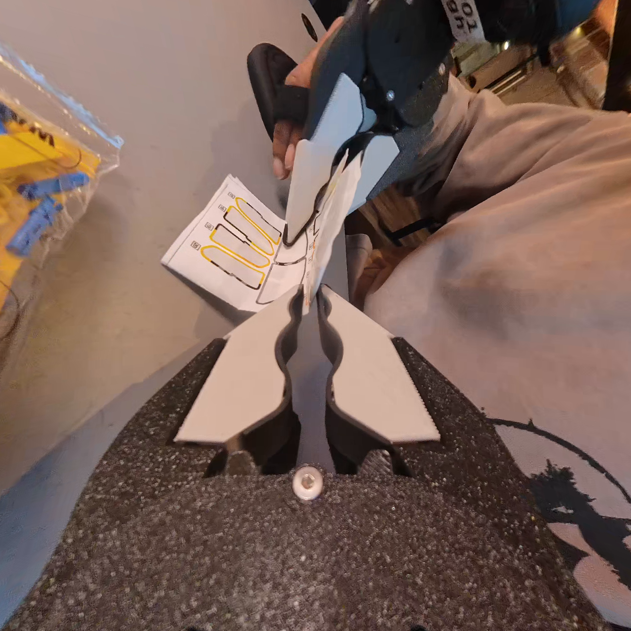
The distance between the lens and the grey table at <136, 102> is 14.8 cm.
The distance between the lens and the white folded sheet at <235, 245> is 17.7 cm.
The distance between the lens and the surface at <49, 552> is 8.5 cm.
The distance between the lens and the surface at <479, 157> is 33.5 cm.
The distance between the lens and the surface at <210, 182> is 17.4 cm.
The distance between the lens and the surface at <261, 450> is 6.9 cm.
